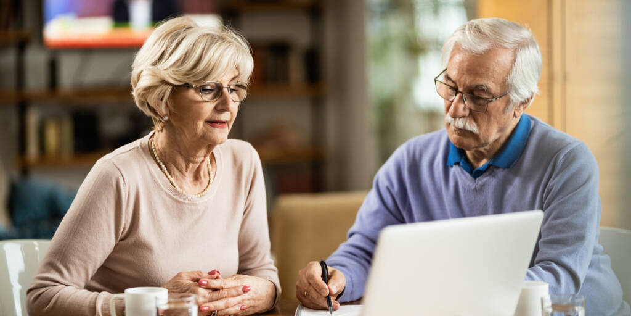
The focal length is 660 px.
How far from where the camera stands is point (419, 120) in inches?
178

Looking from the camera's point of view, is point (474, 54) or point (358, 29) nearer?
point (474, 54)

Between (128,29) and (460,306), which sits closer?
(460,306)

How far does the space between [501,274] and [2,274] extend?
111 cm

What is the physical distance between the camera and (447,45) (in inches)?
61.6

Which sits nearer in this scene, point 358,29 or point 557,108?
point 557,108

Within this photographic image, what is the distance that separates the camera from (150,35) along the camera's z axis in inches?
58.6

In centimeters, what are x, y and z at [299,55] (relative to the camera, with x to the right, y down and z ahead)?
(-12, -77, 490)

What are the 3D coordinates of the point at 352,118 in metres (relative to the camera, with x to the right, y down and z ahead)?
(0.27, -0.28, 4.71)

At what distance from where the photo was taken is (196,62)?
4.63 ft

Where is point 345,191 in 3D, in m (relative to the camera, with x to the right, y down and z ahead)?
(0.23, 0.25, 4.99)

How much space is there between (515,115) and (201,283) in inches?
32.2

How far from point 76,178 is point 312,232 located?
305 cm

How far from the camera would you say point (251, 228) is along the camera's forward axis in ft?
5.28

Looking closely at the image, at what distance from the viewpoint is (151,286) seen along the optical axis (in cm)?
142

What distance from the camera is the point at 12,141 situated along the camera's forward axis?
4.82 m

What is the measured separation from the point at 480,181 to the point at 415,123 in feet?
9.85

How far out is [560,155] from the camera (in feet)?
4.84

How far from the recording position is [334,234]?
248 cm

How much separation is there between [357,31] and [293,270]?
8.05ft

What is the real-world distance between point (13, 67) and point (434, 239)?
15.1ft

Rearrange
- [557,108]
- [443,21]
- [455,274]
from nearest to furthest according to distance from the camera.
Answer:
[455,274] → [557,108] → [443,21]

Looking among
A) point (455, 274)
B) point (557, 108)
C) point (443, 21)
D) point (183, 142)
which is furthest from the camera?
point (443, 21)
